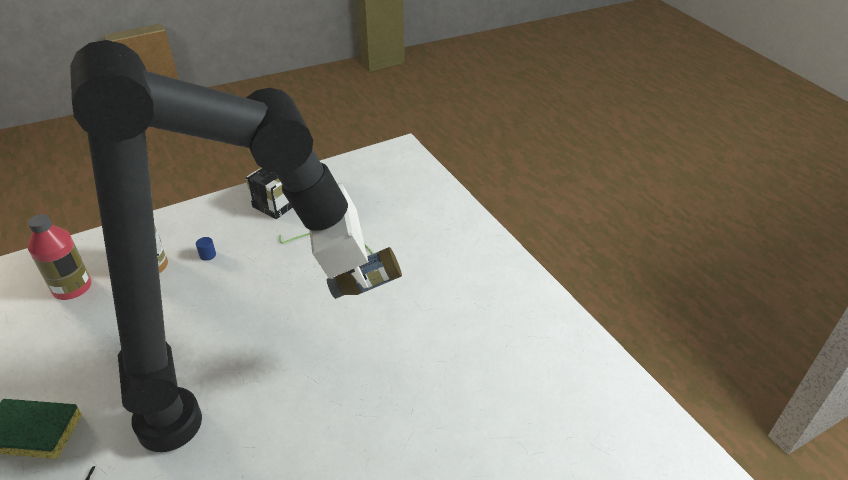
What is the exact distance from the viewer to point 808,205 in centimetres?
265.9

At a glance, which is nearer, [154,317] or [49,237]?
[154,317]

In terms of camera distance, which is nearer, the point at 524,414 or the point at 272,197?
the point at 524,414

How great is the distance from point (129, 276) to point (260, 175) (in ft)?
1.813

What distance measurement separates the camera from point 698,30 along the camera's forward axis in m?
3.883

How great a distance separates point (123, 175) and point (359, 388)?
18.79 inches

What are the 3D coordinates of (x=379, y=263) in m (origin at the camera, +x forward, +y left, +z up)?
(0.871, 0.058, -0.031)

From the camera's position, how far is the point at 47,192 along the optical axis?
107.52 inches

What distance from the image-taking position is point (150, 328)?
2.543 ft

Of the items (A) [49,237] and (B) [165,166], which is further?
(B) [165,166]

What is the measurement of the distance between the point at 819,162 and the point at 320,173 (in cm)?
281.5

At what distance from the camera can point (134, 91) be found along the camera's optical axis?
58.6cm

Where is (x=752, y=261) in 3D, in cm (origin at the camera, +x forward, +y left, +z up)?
(241.7, -119.5, -7.8)

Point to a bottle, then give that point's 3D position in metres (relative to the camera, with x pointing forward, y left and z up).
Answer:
[372,274], at (0.871, 0.068, -0.045)

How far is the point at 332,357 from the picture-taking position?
40.07 inches

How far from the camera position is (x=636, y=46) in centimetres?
372.8

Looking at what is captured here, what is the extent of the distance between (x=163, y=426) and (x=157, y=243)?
1.180ft

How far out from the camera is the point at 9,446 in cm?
87.8

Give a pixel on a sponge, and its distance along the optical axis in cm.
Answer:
(36, 427), 89.8 cm
